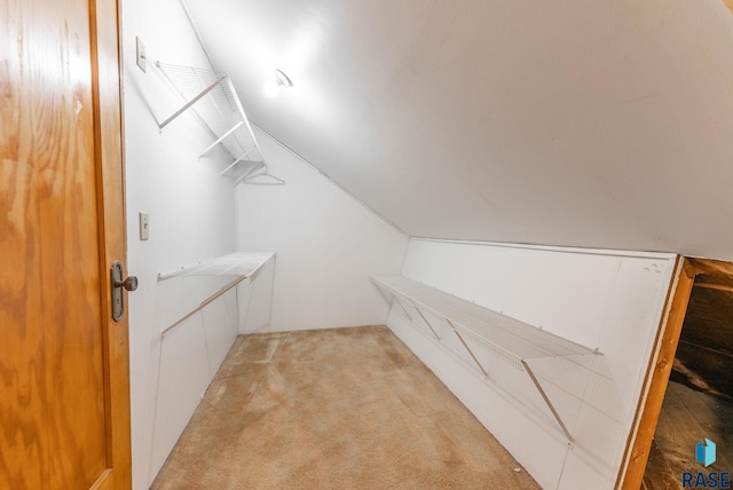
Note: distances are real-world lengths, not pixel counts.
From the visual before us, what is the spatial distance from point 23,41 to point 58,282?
1.42ft

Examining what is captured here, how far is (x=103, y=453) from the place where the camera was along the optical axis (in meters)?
0.69

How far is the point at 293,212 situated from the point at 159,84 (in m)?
1.68

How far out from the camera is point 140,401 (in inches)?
43.0

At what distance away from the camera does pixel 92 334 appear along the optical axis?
65cm

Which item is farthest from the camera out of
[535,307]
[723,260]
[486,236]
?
[486,236]

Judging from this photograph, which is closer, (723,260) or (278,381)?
(723,260)

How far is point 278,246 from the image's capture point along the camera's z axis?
2869 mm

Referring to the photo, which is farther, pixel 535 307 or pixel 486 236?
pixel 486 236

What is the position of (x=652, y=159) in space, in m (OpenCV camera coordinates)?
(0.77, -0.23, 0.73)

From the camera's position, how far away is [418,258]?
2883 mm

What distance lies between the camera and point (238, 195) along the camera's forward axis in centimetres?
271

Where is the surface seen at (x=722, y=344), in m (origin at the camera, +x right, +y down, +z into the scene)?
(2.57, 0.72, 1.96)

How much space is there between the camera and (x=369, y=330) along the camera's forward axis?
313 cm

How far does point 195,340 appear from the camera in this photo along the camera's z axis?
5.57ft

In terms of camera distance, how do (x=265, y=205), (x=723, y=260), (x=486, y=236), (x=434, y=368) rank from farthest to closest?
(x=265, y=205) > (x=434, y=368) > (x=486, y=236) > (x=723, y=260)

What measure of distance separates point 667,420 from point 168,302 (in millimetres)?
3036

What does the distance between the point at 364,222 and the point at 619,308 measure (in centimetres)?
230

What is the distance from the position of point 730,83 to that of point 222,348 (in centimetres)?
288

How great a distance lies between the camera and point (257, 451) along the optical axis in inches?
56.2

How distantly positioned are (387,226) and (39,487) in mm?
2848

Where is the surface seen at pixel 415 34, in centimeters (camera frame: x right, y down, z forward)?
(15, -67, 86)
